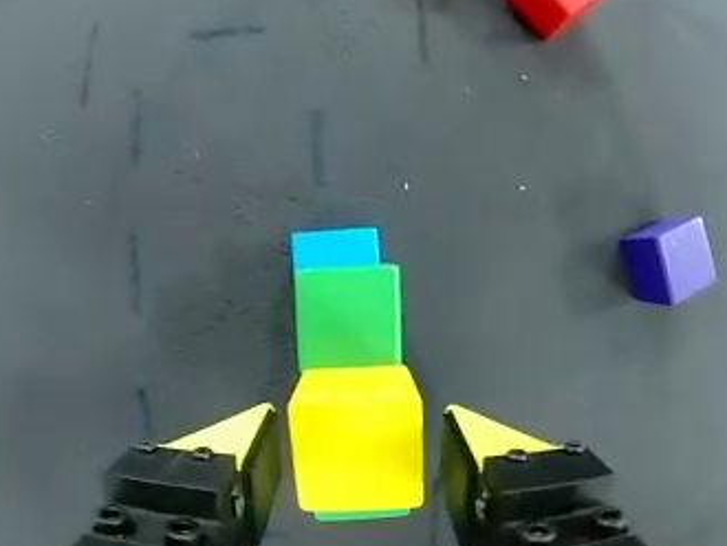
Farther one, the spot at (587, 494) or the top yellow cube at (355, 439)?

The top yellow cube at (355, 439)

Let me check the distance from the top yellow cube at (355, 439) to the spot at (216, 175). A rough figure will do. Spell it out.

One hundred thirty-one millimetres

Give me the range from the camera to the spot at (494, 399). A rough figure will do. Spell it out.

One hundred ninety-one millimetres

